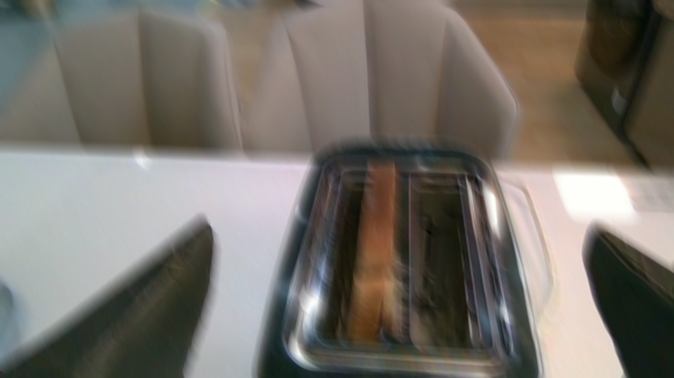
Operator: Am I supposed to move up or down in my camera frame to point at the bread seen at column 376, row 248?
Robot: down
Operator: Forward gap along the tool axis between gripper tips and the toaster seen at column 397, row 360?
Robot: 0.065 metres
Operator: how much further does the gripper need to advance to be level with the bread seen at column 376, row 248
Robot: 0.114 metres
